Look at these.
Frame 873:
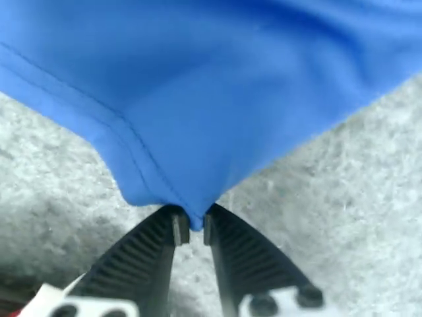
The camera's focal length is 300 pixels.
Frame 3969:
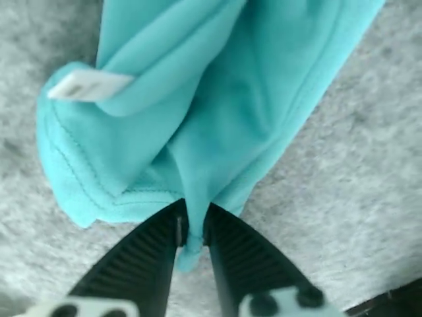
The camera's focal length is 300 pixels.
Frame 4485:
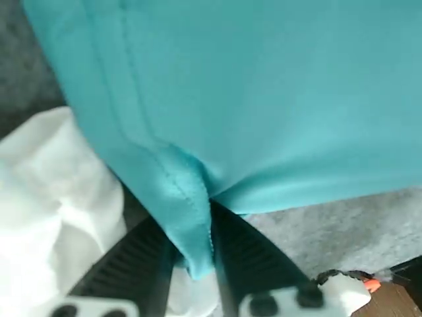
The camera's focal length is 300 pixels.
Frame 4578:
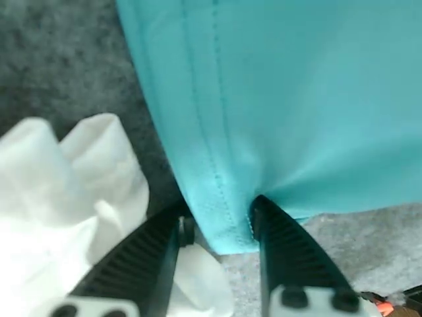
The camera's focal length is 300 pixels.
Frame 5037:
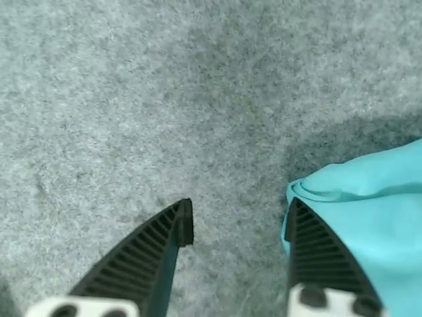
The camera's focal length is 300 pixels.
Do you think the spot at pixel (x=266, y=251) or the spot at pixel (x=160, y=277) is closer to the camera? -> the spot at pixel (x=160, y=277)
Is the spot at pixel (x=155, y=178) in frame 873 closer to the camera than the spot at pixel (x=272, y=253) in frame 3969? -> no
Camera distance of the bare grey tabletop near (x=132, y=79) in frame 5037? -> 7.6 inches
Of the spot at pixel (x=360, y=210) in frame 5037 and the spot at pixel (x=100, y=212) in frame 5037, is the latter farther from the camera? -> yes
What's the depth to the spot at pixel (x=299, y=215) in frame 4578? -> 5.3 inches
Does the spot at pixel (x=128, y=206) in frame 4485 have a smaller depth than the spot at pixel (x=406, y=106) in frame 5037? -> yes
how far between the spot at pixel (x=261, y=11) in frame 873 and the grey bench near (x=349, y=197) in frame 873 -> 4.4 inches
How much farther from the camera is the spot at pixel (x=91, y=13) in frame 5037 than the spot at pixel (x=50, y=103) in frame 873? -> 2.5 inches
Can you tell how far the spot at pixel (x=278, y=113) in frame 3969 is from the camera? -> 4.3 inches
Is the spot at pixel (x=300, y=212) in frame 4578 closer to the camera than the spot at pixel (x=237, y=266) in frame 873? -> no
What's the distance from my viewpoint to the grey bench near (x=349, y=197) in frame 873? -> 6.6 inches
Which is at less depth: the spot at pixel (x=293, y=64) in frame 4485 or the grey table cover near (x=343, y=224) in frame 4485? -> the spot at pixel (x=293, y=64) in frame 4485
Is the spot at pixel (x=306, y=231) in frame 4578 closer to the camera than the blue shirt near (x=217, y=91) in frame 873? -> yes
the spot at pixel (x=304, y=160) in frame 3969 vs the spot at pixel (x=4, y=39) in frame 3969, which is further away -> the spot at pixel (x=304, y=160) in frame 3969
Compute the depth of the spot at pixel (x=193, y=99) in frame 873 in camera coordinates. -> 5.0 inches
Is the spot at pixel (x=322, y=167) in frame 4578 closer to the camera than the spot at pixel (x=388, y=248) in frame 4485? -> yes
